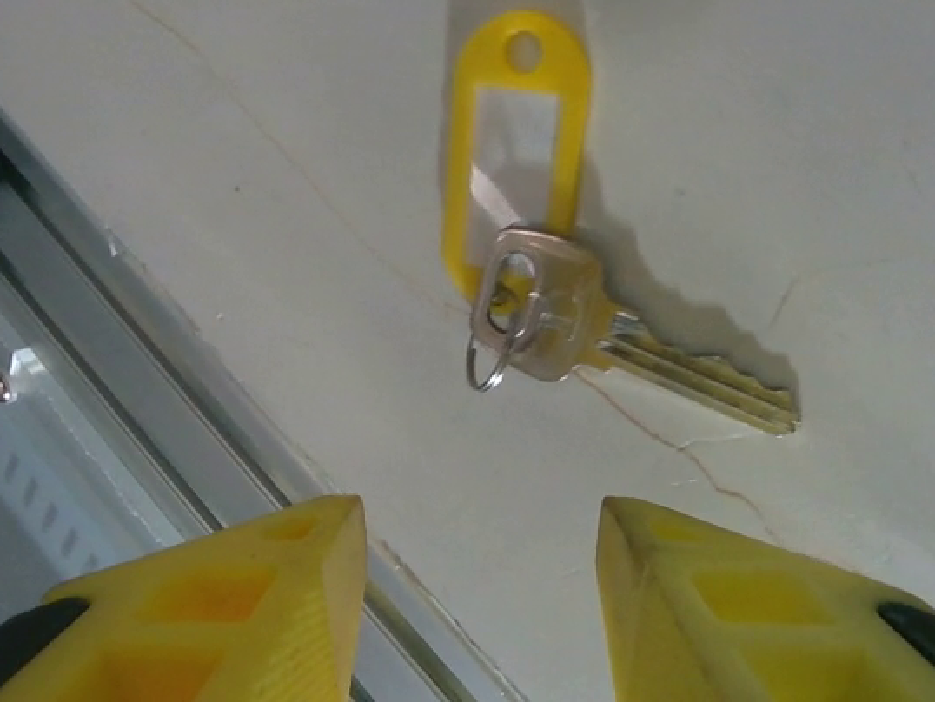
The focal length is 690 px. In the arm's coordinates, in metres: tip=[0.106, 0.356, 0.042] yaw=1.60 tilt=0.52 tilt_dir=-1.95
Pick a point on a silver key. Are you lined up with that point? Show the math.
Silver key: at (543, 311)
Where the gripper would land: (563, 434)
Error right in the image ≈ -0.002 m
Error up in the image ≈ 0.023 m
Image right, in the arm's axes = (cos(yaw), sin(yaw)) = (cos(1.60), sin(1.60)) = (-0.029, 1.000)
Image up, in the arm's axes = (-sin(yaw), cos(yaw)) = (-1.000, -0.029)
Move = error right · image right + error up · image up = -0.002 · (-0.029, 1.000) + 0.023 · (-1.000, -0.029) = (-0.023, -0.003) m
Goal = tip + move = (0.106, 0.356) + (-0.023, -0.003) = (0.083, 0.353) m
Distance to move = √((-0.023)² + (-0.003)²) = 0.023 m
Lined up (within 0.02 m)? 0.023 ≥ 0.02, so no
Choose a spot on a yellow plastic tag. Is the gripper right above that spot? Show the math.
Yellow plastic tag: at (523, 51)
Where the gripper would land: (563, 434)
Error right in the image ≈ -0.007 m
Error up in the image ≈ 0.064 m
Image right, in the arm's axes = (cos(yaw), sin(yaw)) = (cos(1.60), sin(1.60)) = (-0.029, 1.000)
Image up, in the arm's axes = (-sin(yaw), cos(yaw)) = (-1.000, -0.029)
Move = error right · image right + error up · image up = -0.007 · (-0.029, 1.000) + 0.064 · (-1.000, -0.029) = (-0.064, -0.009) m
Goal = tip + move = (0.106, 0.356) + (-0.064, -0.009) = (0.042, 0.347) m
Distance to move = √((-0.064)² + (-0.009)²) = 0.065 m
Lined up (within 0.02 m)? 0.065 ≥ 0.02, so no
